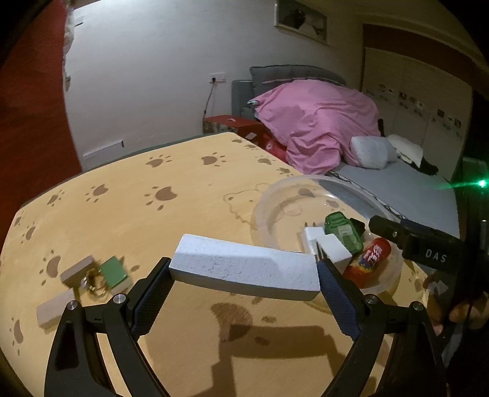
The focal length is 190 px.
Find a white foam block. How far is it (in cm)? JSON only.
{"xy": [213, 264], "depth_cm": 10.4}
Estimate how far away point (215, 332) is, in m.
0.154
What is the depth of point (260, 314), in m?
0.171
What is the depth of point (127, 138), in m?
1.334
